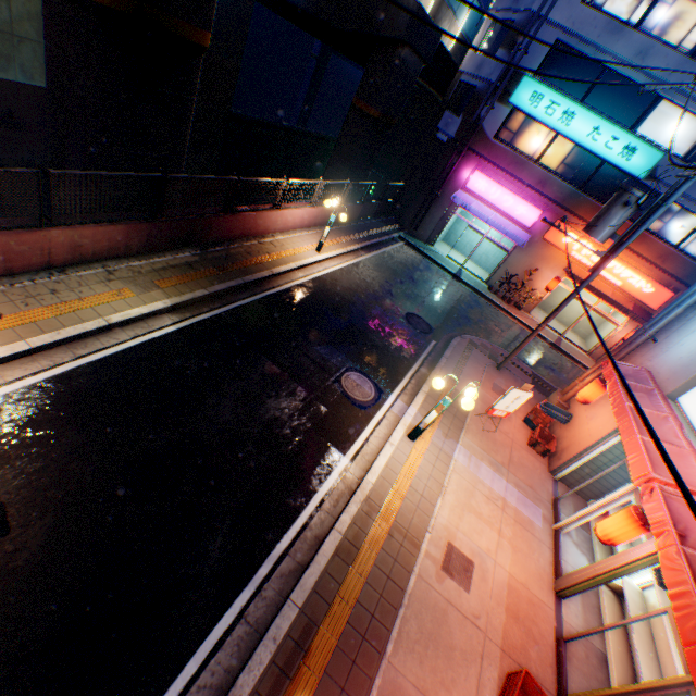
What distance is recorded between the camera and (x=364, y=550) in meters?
6.35

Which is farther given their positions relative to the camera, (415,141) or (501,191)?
(415,141)

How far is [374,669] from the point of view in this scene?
5.14 m

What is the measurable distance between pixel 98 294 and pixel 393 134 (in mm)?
48680

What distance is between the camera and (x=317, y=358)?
10.0m

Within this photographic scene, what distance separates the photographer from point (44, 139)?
1543cm

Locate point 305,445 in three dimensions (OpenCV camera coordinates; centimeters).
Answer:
(-95, 215, 768)

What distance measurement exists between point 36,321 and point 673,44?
26.0 m

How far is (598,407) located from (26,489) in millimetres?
13599

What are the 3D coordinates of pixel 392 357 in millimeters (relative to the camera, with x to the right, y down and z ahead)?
(1498, 314, 11836)

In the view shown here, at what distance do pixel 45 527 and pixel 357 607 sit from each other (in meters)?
4.72

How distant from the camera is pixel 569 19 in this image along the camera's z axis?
53.6 feet

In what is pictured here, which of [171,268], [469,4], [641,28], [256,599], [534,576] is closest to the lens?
[469,4]

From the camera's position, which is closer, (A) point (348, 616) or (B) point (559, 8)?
(A) point (348, 616)

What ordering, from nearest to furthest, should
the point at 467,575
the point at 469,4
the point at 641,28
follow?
the point at 469,4, the point at 467,575, the point at 641,28

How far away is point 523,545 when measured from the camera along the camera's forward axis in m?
8.15

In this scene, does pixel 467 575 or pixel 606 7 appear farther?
pixel 606 7

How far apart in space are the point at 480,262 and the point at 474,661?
23.7m

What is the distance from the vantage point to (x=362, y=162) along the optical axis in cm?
1983

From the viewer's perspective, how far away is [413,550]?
6793mm

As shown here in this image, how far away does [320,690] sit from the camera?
470 centimetres

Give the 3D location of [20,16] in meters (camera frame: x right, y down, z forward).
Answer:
(-11.88, -12.00, 12.61)

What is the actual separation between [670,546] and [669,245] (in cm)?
1928
